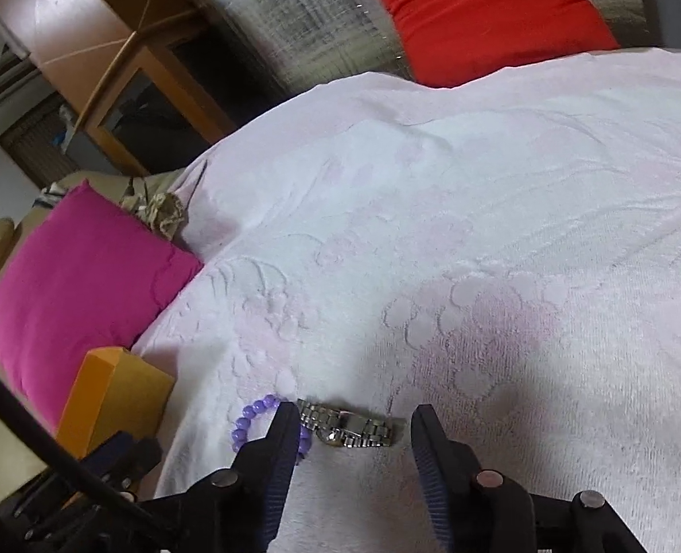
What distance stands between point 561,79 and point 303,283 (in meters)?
0.37

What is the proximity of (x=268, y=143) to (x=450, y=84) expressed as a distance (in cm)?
31.9

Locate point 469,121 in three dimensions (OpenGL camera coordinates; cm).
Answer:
(13.1, 16.4, -32.3)

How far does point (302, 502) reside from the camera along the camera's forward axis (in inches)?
6.31

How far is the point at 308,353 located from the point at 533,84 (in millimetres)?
384

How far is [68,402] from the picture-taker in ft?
1.12

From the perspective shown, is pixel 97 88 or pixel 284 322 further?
pixel 97 88

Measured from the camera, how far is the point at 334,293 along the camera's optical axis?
0.26 m

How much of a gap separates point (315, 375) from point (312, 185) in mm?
281

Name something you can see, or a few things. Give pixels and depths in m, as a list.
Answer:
- watch (346, 427): 0.176 m
- bed (547, 237): 0.182 m

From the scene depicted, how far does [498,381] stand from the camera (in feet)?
0.48

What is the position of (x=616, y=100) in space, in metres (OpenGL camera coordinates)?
(0.257, 0.179, -0.227)

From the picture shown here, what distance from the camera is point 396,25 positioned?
22.75 inches

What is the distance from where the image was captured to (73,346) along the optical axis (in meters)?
0.40

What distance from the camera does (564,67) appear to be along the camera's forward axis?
318mm

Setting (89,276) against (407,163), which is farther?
(89,276)

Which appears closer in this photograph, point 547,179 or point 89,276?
point 547,179

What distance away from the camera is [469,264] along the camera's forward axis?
203 millimetres
